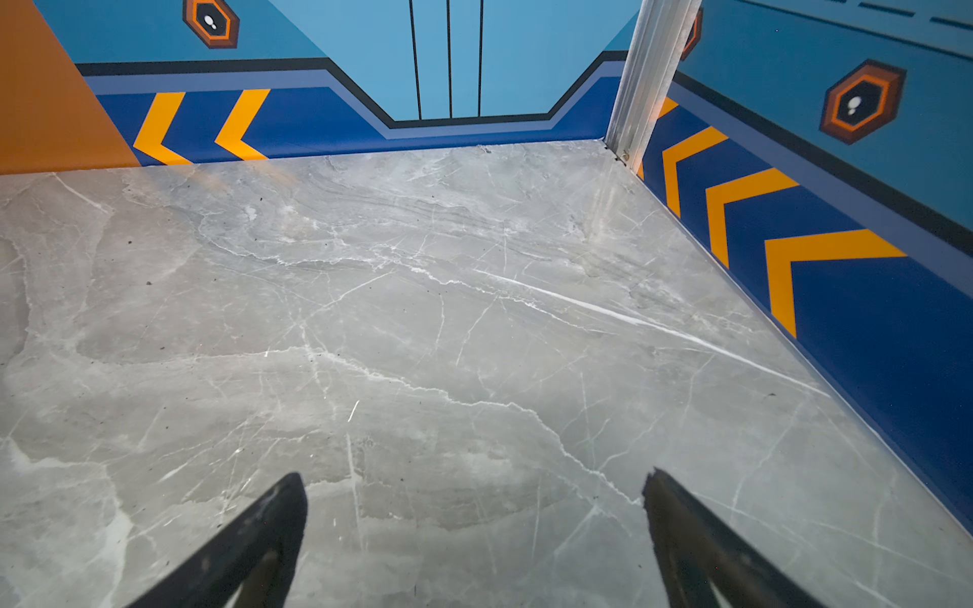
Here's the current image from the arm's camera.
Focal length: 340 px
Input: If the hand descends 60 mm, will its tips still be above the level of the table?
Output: Yes.
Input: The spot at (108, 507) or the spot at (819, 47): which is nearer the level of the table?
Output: The spot at (108, 507).
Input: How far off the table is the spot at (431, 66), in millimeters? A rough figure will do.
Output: 67 mm.
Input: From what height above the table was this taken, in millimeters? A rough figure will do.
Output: 182 mm.
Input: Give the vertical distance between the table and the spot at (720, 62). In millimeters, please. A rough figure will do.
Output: 92 mm.
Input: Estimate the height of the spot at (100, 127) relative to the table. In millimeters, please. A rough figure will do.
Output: 22 mm.
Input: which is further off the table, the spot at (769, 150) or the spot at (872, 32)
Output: The spot at (872, 32).
